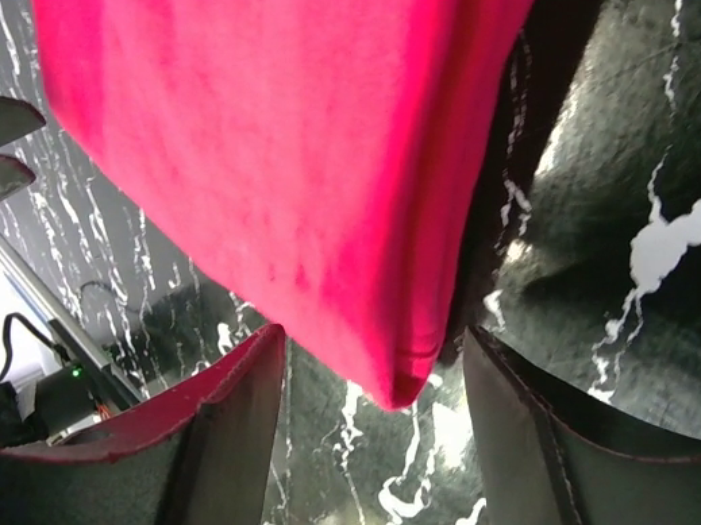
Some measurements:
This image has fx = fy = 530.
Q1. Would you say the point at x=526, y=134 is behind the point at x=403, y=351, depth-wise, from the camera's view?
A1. No

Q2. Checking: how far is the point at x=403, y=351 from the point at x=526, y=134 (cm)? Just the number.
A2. 7.0

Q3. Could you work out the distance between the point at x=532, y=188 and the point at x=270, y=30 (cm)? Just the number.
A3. 7.7

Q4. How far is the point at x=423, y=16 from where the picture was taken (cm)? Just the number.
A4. 9.8

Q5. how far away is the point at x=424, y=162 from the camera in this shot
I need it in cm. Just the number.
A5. 11.7

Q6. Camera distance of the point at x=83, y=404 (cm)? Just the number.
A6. 59.1

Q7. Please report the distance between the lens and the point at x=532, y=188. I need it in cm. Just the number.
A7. 13.2

